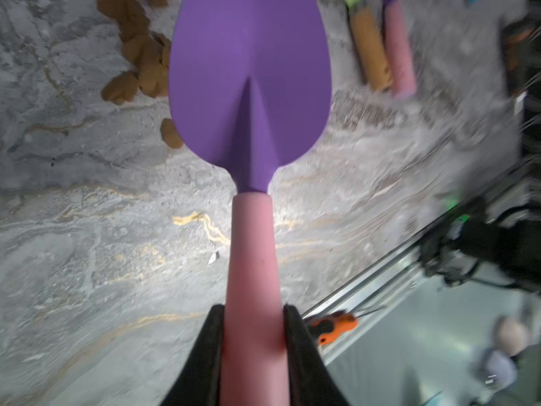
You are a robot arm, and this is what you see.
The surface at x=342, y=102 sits 271 mm from the camera.
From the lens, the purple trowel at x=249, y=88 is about 101 mm away.
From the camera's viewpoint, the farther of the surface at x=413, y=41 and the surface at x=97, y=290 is the surface at x=413, y=41.
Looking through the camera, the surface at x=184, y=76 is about 99 mm away.
